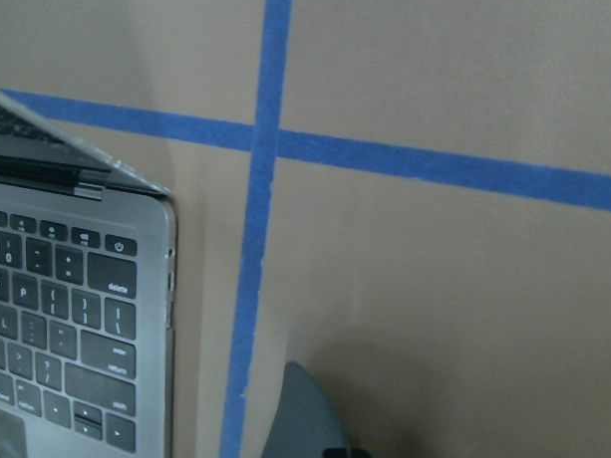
Out of point (190,48) and point (161,447), which one is the farther away?
Answer:
point (161,447)
Out of point (397,9) and point (207,327), which one is the farther away?
Answer:
point (207,327)
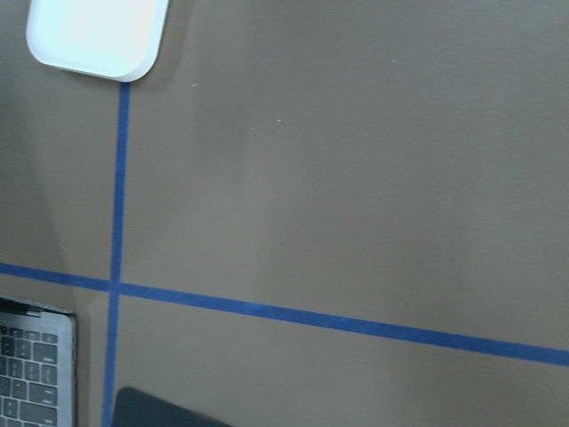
Out of point (460,52) and point (241,137), which one is the farther away?
Answer:
point (241,137)
